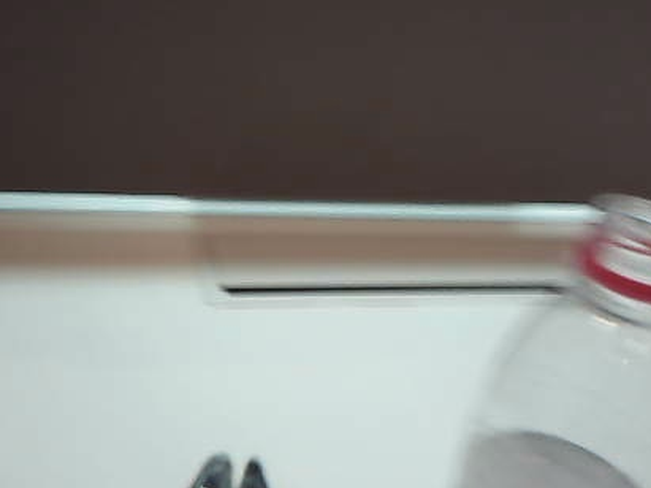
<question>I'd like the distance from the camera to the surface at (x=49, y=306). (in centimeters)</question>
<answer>50.9 cm.</answer>
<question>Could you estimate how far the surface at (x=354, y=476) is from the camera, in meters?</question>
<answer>0.406 m.</answer>
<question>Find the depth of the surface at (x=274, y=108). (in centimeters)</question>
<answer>61.0 cm.</answer>
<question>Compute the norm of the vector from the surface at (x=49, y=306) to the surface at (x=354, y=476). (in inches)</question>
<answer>9.8 in.</answer>
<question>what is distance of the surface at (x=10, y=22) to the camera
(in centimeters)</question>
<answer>51.6 cm.</answer>
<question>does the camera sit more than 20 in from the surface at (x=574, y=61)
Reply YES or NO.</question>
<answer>YES.</answer>
